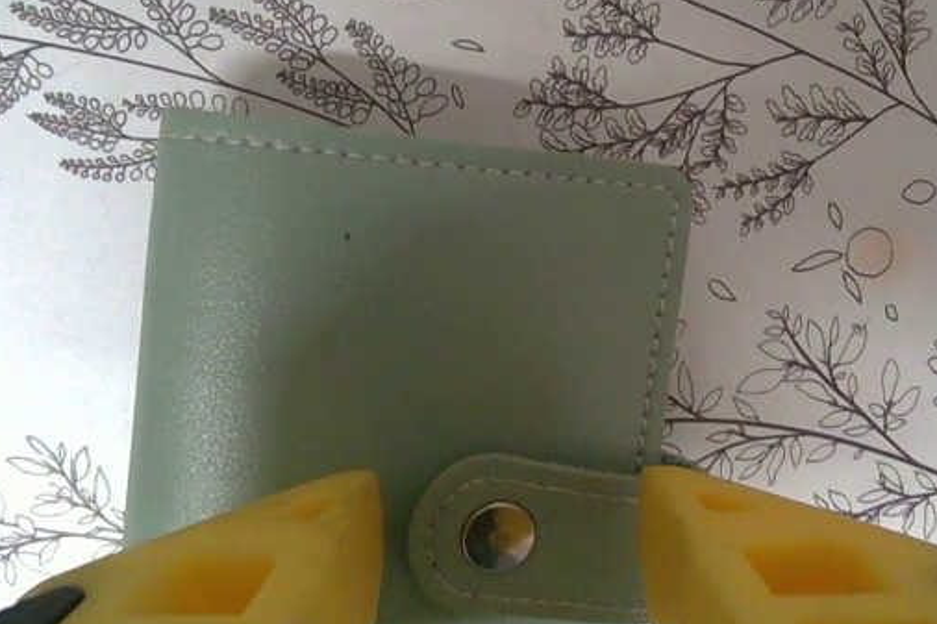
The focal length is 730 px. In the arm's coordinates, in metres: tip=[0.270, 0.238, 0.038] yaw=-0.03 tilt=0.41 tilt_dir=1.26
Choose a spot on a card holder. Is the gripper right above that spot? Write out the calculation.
Card holder: pixel (406, 321)
Going straight down, the gripper lands at: (511, 498)
Gap right in the image ≈ -0.013 m
Gap up in the image ≈ 0.024 m
Image right, in the arm's axes = (cos(yaw), sin(yaw)) = (cos(-0.03), sin(-0.03)) = (1.000, -0.030)
Image up, in the arm's axes = (-sin(yaw), cos(yaw)) = (0.030, 1.000)
Move = gap right × image right + gap up × image up = -0.013 × (1.000, -0.030) + 0.024 × (0.030, 1.000) = (-0.012, 0.024) m
Goal = tip + move = (0.270, 0.238) + (-0.012, 0.024) = (0.258, 0.262) m
Length of the move = √((-0.012)² + 0.024²) = 0.027 m
Lined up (within 0.02 m)? 0.027 ≥ 0.02, so no
